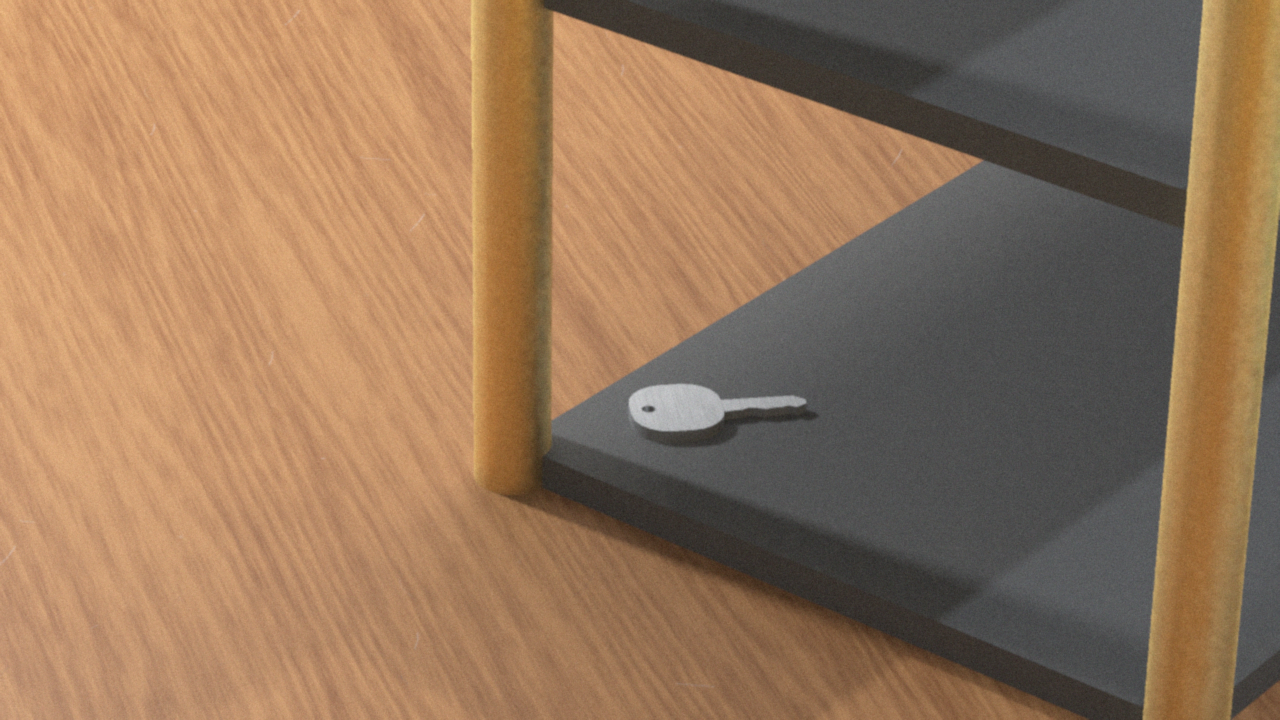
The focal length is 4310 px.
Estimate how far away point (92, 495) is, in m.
1.196
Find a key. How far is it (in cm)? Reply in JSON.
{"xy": [697, 411], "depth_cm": 121.3}
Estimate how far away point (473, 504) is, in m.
1.195
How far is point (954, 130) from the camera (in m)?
1.059
